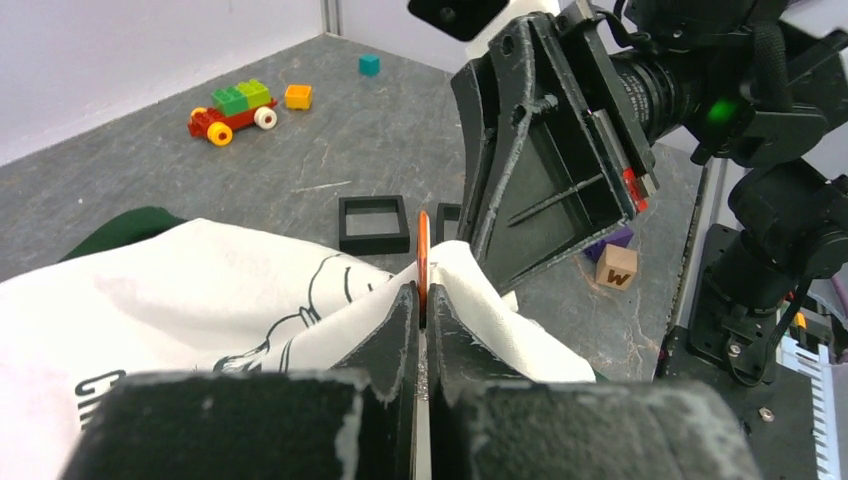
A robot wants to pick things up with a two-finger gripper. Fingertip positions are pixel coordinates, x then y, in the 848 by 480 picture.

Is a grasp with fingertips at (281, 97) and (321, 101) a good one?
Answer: Yes

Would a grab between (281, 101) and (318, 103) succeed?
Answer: Yes

